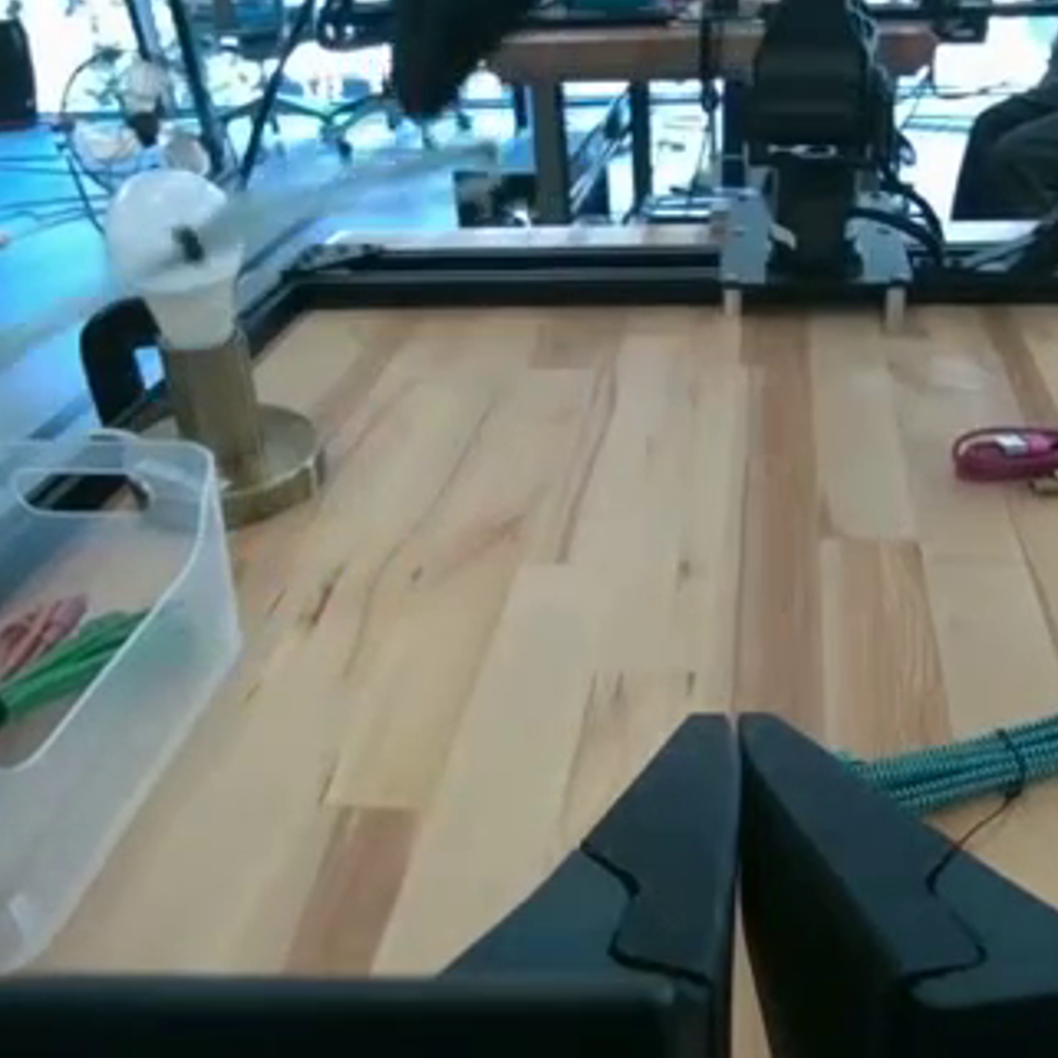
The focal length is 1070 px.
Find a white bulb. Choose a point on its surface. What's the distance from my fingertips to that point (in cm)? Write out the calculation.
Where the fingertips would meet: at (739, 770), depth ≈ 11.0 cm
White bulb: at (166, 199), depth ≈ 46.2 cm
Forward = object depth − fingertip depth = 46.2 − 11.0 = 35.2 cm
Right of the fingertips ≈ -21.7 cm
Down from the fingertips ≈ -18.7 cm
Total distance = √(forward² + right² + down²) = √(35.2² + (-21.7)² + (-18.7)²) = 45.4 cm
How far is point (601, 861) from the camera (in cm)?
7.3
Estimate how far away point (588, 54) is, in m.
1.827
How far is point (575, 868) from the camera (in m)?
0.072
